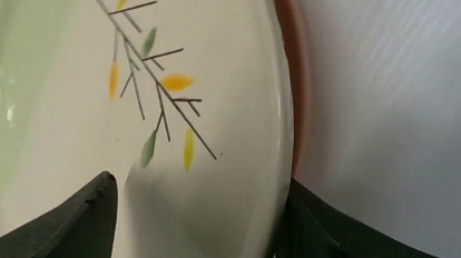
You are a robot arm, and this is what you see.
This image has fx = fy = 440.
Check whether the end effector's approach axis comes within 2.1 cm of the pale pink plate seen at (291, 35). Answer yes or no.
no
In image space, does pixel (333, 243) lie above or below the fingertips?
below
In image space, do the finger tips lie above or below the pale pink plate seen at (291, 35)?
below
